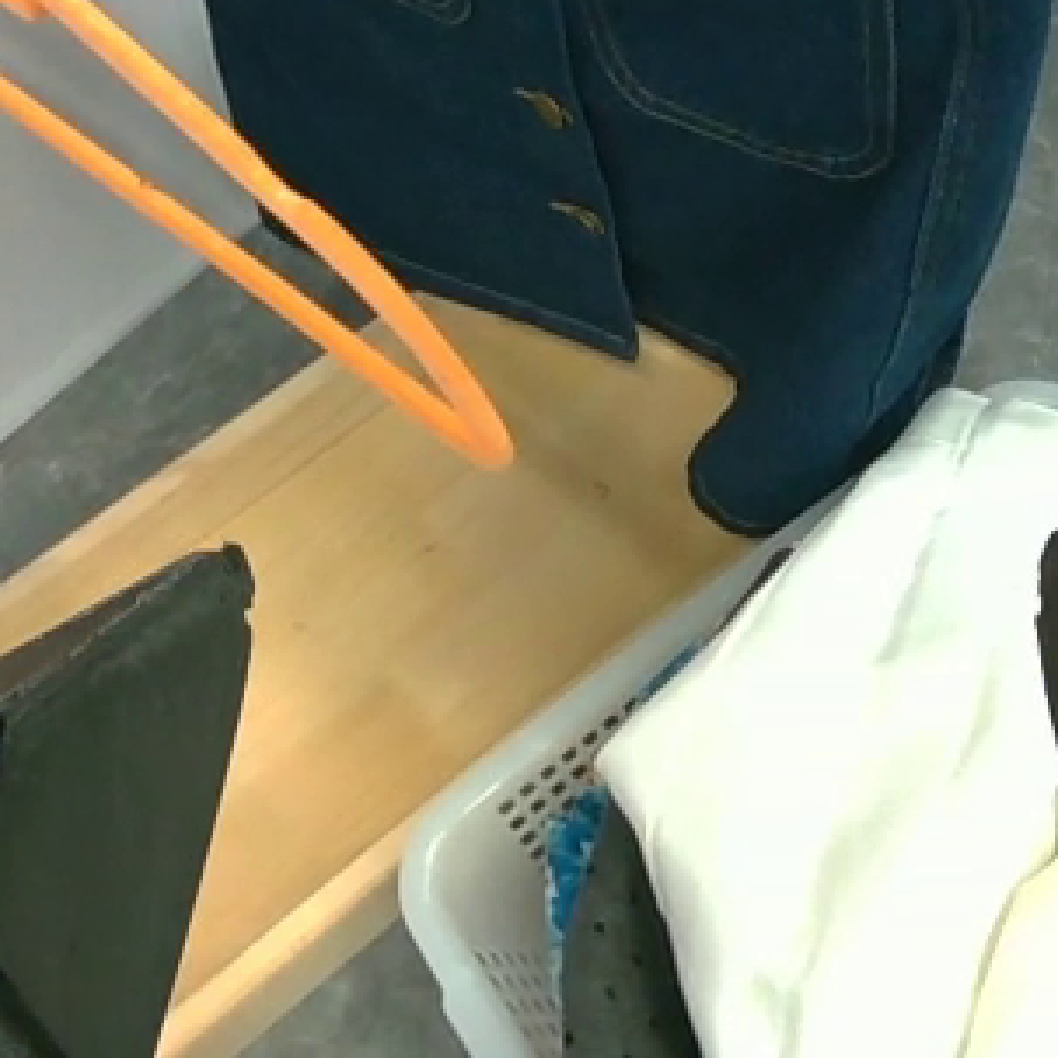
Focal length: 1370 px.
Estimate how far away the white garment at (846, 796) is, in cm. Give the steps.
True span ≈ 13.8 cm
Opposite edges: (643, 711), (1033, 874)
Span in pixels = √((1033 - 643)² + (874 - 711)²) = 423 px
Distance = focal length · true span / span in pixels = 1370 · 13.8 / 423 = 44.7 cm
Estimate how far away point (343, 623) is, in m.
0.67
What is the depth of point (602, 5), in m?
0.48
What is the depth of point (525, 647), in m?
0.66
